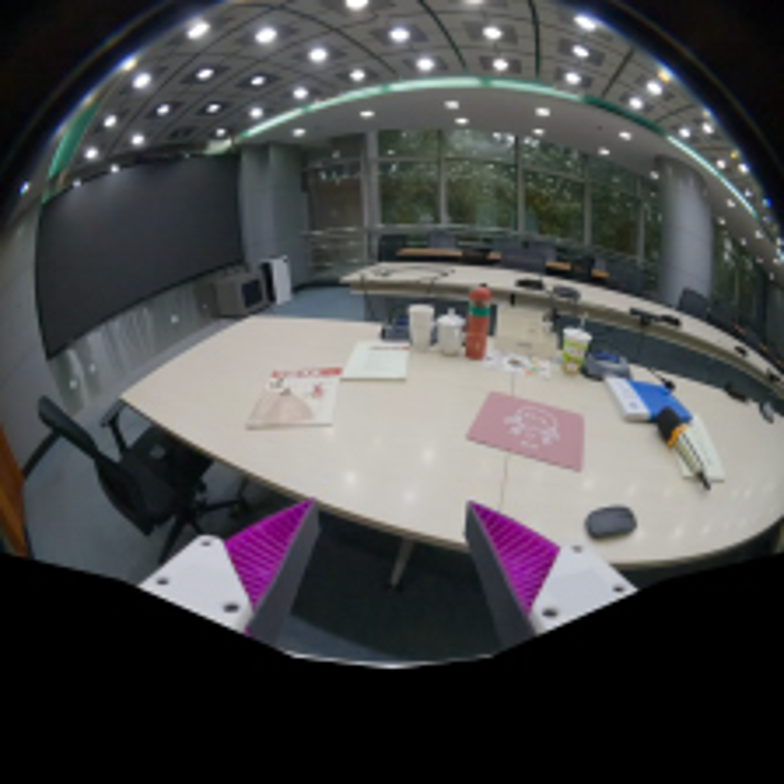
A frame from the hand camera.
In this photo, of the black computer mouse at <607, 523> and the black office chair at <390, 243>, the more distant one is the black office chair.
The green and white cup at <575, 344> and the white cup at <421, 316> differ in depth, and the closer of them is the green and white cup.
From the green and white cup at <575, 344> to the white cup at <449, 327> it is 15 inches.
